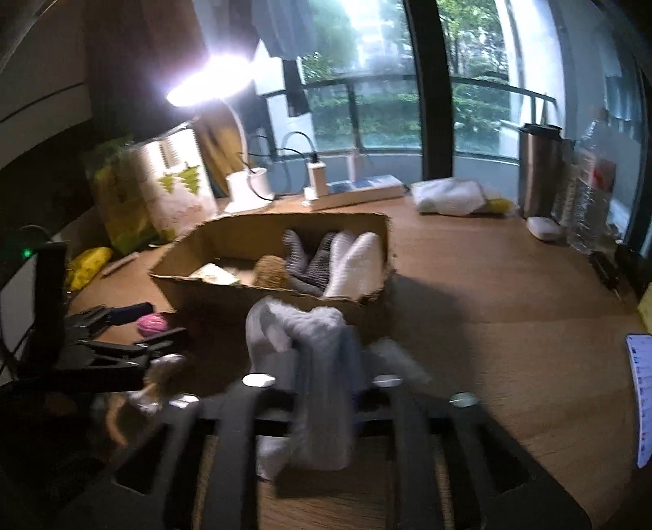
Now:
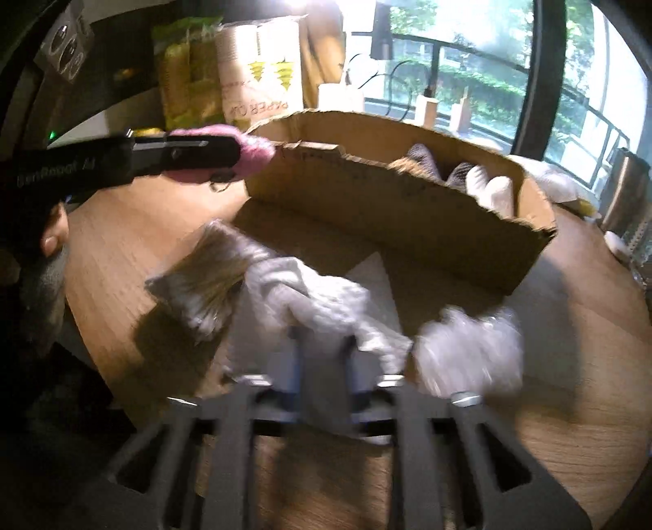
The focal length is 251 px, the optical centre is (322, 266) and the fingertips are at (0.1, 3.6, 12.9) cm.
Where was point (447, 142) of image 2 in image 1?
[311, 219]
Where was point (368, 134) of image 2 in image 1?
[251, 232]
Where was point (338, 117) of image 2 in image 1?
[227, 223]
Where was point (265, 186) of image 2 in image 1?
[179, 303]
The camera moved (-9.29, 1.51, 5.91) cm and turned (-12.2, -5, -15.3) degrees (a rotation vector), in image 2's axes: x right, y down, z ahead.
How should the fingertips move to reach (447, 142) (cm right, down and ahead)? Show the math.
Match in image 1: (311, 219)
Lens distortion: too large to triangulate
Depth by eye ≈ 20.8 cm
Right of the camera ≈ 12.6 cm
Down from the camera ≈ -12.4 cm
From the fingertips = (right, down, depth) − fingertips = (12.6, -12.4, 20.8) − (0.1, 3.6, 12.9) = (12.5, -16.0, 7.9) cm
Between the fingers? no
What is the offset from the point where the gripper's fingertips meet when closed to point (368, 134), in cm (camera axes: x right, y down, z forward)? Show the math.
Match in image 1: (251, 232)
Lens distortion: too large to triangulate
Depth by eye ≈ 24.7 cm
Right of the camera ≈ 5.2 cm
Down from the camera ≈ -14.6 cm
From the fingertips = (right, down, depth) − fingertips = (5.2, -14.6, 24.7) − (0.1, 3.6, 12.9) = (5.1, -18.2, 11.8) cm
Between the fingers? no
